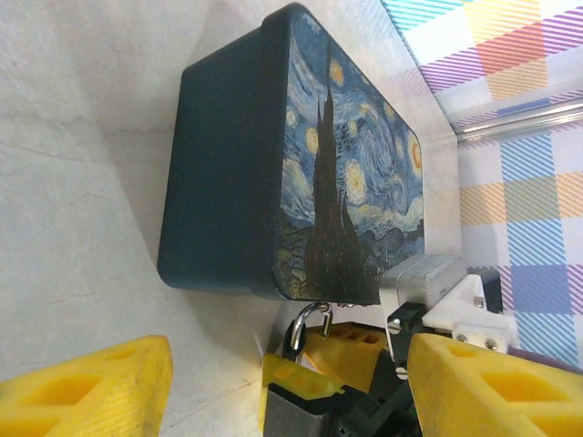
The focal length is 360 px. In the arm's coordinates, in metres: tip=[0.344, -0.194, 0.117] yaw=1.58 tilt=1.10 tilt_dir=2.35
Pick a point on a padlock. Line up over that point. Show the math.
Padlock: at (296, 335)
Spot straight below the gripper: (98, 335)
Gap right in the picture ≈ 0.111 m
Gap up in the picture ≈ -0.008 m
Picture right, in the arm's axes = (cos(yaw), sin(yaw)) = (cos(1.58), sin(1.58)) = (-0.009, 1.000)
Picture up, in the arm's axes = (-sin(yaw), cos(yaw)) = (-1.000, -0.009)
Move = gap right · picture right + gap up · picture up = 0.111 · (-0.009, 1.000) + (-0.008) · (-1.000, -0.009) = (0.007, 0.111) m
New position = tip + move = (0.344, -0.194) + (0.007, 0.111) = (0.351, -0.083) m
Distance to move = √(0.007² + 0.111²) = 0.111 m
Lined up already (within 0.02 m)? 0.111 ≥ 0.02, so no
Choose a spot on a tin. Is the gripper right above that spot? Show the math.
Tin: at (355, 173)
Spot straight below the gripper: (98, 335)
Gap right in the picture ≈ 0.083 m
Gap up in the picture ≈ 0.077 m
Picture right, in the arm's axes = (cos(yaw), sin(yaw)) = (cos(1.58), sin(1.58)) = (-0.009, 1.000)
Picture up, in the arm's axes = (-sin(yaw), cos(yaw)) = (-1.000, -0.009)
Move = gap right · picture right + gap up · picture up = 0.083 · (-0.009, 1.000) + 0.077 · (-1.000, -0.009) = (-0.078, 0.082) m
New position = tip + move = (0.344, -0.194) + (-0.078, 0.082) = (0.266, -0.112) m
Distance to move = √((-0.078)² + 0.082²) = 0.113 m
Lined up (within 0.02 m)? 0.113 ≥ 0.02, so no
